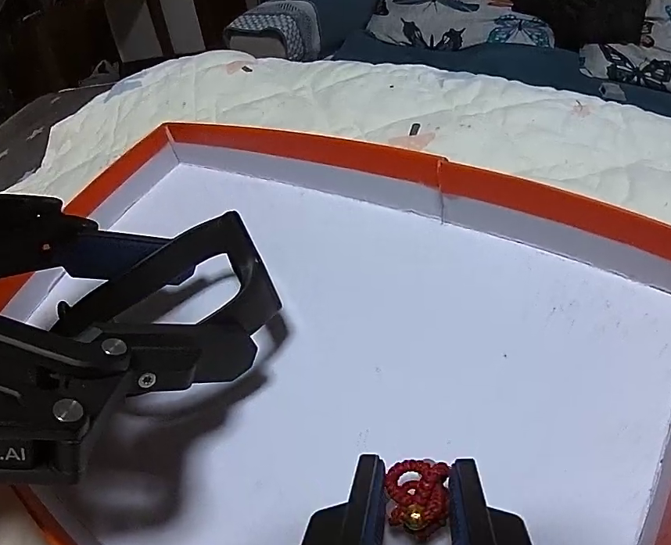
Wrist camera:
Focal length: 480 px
How far back from the lens is the spot at (x=486, y=216)?
[A] 189 millimeters [B] 107 millimeters [C] 335 millimeters [D] 592 millimeters
A
Determine whether the spot at (x=282, y=501) is located at a distance greater than 70 millimeters from the camera.
[A] No [B] Yes
B
With the spot at (x=213, y=244) as zero, what's the depth of the spot at (x=90, y=200)?
[A] 63 millimeters [B] 8 millimeters [C] 31 millimeters [D] 15 millimeters
A
please estimate depth for the spot at (x=373, y=23)
[A] 1397 millimeters [B] 2584 millimeters [C] 408 millimeters [D] 755 millimeters
A
Which one is farther, camera-wise: the spot at (x=243, y=235) or the spot at (x=328, y=464)?
[A] the spot at (x=243, y=235) [B] the spot at (x=328, y=464)
A
